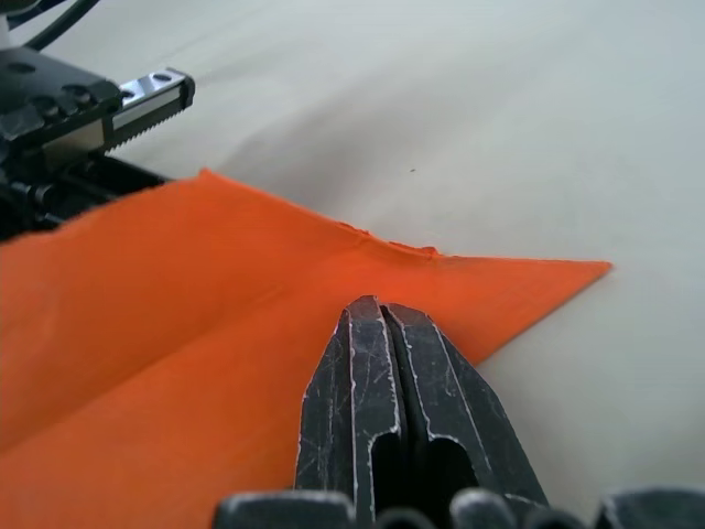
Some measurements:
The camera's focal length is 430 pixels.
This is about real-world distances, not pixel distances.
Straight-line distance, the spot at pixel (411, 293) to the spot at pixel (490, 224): 3.6 cm.
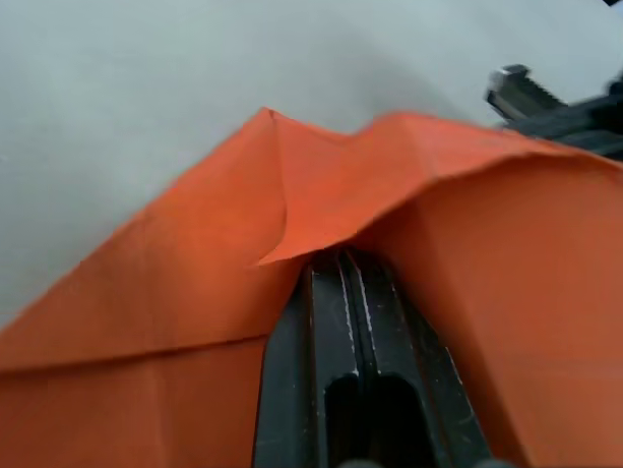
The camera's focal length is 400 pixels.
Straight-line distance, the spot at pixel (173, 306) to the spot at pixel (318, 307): 3.7 cm.
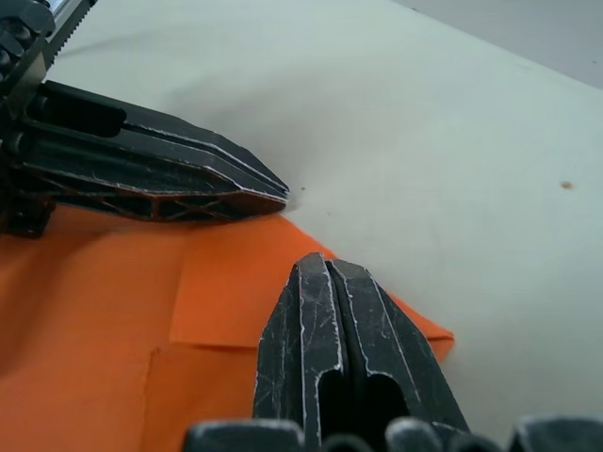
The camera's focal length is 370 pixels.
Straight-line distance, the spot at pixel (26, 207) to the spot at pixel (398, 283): 11.4 cm.
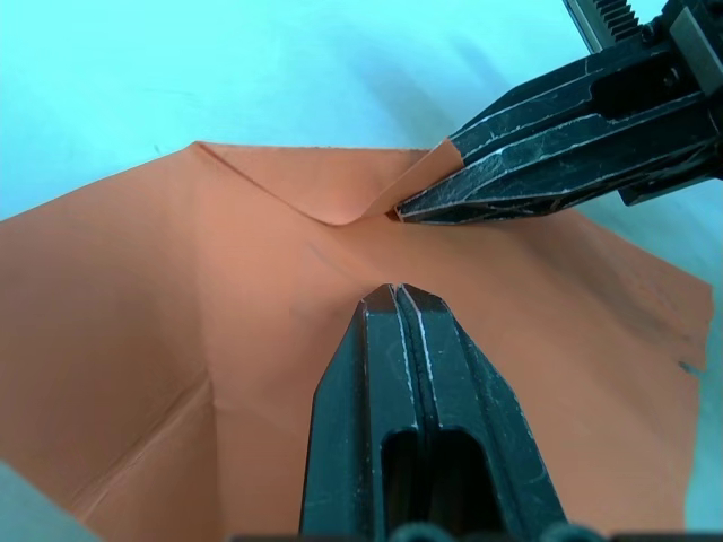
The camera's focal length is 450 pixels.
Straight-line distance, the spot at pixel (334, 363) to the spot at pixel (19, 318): 5.3 cm.
